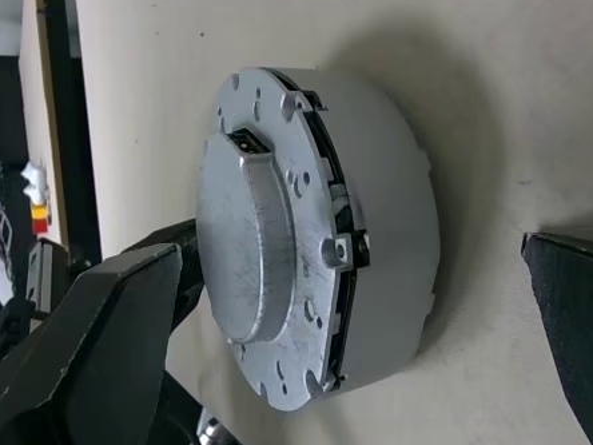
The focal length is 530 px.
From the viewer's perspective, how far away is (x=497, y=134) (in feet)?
0.358

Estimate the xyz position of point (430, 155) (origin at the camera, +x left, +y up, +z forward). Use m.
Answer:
(-0.032, 0.016, 0.126)

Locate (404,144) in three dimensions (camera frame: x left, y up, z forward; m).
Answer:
(-0.025, 0.018, 0.122)

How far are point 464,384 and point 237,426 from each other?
174 millimetres

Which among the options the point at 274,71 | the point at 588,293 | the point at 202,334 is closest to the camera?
the point at 588,293

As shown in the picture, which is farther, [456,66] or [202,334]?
[202,334]

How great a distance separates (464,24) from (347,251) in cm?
5.6

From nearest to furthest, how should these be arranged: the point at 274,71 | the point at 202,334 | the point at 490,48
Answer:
the point at 490,48, the point at 274,71, the point at 202,334

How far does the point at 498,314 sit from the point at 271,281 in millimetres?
52

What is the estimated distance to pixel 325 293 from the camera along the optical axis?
4.54 inches

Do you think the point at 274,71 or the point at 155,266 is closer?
the point at 155,266

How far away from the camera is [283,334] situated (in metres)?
0.140

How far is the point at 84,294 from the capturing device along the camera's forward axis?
72mm

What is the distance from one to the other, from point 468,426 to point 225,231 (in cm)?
7.9

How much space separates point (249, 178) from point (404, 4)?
0.058 metres

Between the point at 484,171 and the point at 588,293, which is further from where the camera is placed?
the point at 484,171

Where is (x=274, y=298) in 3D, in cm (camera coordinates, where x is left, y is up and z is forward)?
(0.5, -1.9, 13.0)

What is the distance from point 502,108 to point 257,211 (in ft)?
0.193

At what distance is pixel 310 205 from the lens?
0.116 metres

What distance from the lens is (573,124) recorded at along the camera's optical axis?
0.095 metres

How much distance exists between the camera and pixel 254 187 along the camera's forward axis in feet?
0.415

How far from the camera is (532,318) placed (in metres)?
0.108

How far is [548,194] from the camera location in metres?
0.101
